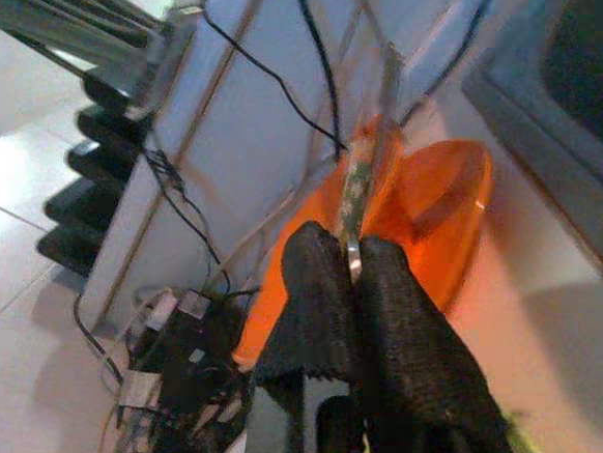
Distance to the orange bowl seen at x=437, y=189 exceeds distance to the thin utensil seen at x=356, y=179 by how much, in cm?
17.3
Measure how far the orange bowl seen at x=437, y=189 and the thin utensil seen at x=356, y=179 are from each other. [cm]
19.0
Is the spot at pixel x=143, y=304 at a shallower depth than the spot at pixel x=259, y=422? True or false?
False
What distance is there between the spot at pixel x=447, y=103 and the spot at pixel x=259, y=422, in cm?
36.2
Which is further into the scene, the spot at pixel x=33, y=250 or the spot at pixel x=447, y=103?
spot at pixel x=33, y=250
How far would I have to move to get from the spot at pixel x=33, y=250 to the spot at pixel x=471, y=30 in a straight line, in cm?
74.7
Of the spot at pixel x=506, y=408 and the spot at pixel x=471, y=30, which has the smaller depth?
spot at pixel x=506, y=408
